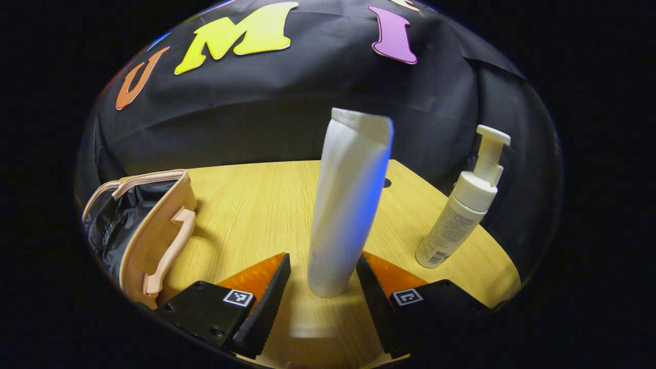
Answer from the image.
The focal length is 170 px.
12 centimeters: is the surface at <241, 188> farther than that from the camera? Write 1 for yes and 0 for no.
1
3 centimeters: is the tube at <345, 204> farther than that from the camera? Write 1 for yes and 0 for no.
1
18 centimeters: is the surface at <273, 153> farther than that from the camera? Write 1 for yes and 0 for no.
1
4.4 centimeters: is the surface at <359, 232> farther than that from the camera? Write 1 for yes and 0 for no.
1
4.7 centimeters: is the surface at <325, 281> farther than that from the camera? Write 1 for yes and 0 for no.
1
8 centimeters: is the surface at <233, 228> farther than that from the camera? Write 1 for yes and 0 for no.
1
